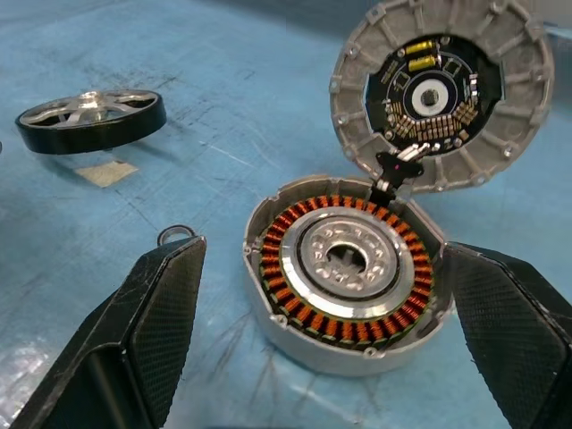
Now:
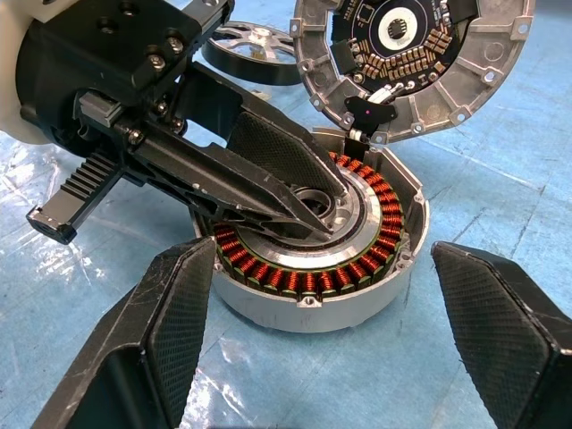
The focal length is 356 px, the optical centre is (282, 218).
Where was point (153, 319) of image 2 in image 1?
on the gripper
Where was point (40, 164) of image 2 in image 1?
out of view
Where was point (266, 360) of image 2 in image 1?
out of view
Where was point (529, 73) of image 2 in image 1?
hidden
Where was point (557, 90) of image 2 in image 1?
hidden
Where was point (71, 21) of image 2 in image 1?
out of view
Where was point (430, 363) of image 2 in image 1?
out of view
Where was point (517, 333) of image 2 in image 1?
on the gripper
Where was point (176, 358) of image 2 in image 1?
on the gripper
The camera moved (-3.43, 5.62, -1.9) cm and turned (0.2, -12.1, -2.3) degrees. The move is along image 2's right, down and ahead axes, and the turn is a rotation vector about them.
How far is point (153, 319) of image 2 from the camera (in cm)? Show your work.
In image 1: it moves with the camera, so can't triangulate
Depth: about 6.4 cm
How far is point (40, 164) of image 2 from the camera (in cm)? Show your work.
In image 1: out of view, so can't triangulate
Depth: about 21.9 cm
